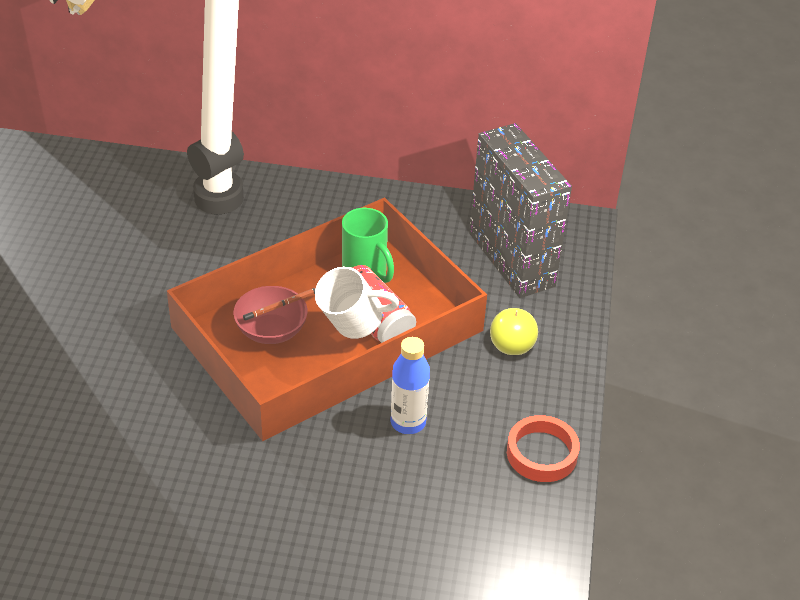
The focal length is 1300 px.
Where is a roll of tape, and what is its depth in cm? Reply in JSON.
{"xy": [540, 469], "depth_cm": 171.5}
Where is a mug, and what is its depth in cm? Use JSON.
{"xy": [367, 242], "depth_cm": 191.5}
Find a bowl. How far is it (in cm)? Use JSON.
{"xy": [273, 320], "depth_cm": 191.9}
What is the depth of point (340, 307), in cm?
187.6
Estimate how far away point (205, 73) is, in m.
1.91
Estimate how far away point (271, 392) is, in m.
1.82
